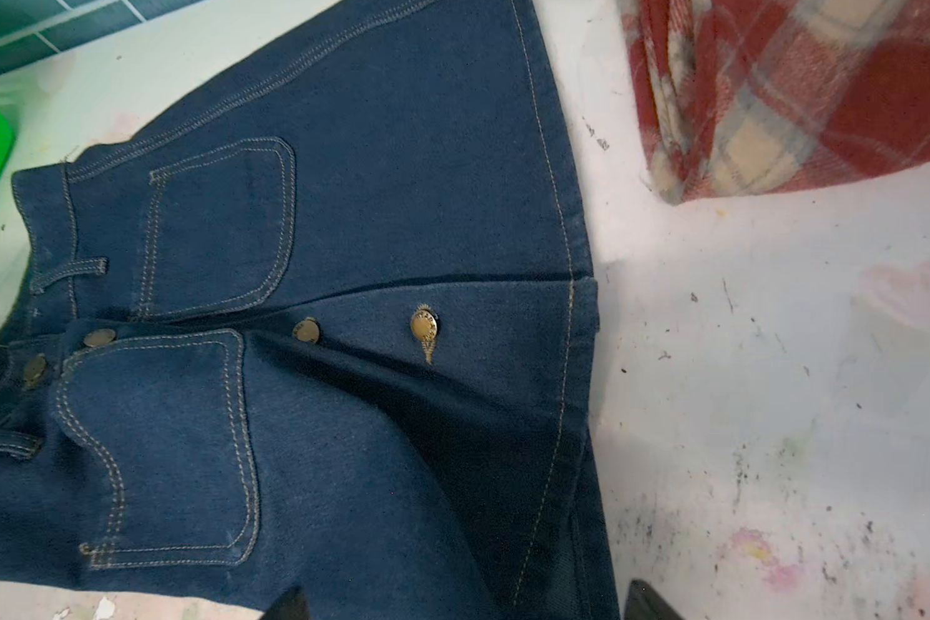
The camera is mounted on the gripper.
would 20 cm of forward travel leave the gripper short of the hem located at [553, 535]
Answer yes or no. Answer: no
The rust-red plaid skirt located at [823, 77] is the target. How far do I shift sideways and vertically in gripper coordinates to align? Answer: right: 17.6 cm and up: 11.2 cm
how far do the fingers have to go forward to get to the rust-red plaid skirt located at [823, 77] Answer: 17.3 cm
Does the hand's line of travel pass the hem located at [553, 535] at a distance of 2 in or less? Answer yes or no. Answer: no
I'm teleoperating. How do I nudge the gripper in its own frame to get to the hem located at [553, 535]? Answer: right: 4.6 cm, down: 6.9 cm and forward: 8.1 cm
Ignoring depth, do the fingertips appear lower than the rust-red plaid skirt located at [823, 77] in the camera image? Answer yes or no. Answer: yes
